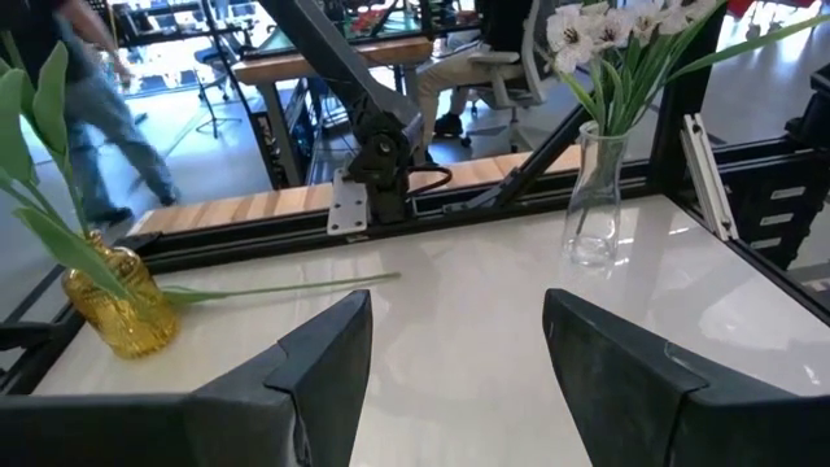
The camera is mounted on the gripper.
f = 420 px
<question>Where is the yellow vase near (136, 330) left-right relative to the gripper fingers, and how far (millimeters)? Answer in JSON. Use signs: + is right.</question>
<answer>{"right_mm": -279}</answer>
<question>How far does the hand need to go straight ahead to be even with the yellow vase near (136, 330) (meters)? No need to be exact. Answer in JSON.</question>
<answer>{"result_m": 0.24}</answer>
